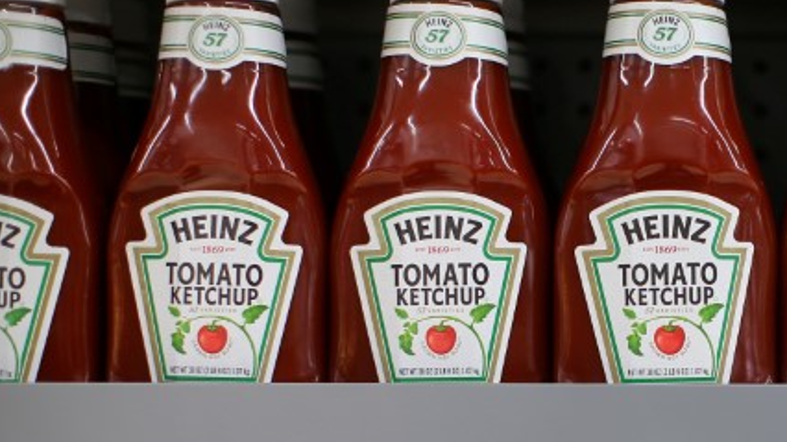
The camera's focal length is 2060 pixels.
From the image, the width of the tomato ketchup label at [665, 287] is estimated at 8 centimeters.
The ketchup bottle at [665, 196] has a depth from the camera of 107 centimeters.
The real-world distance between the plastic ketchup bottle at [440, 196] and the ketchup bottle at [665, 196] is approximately 12 centimeters.
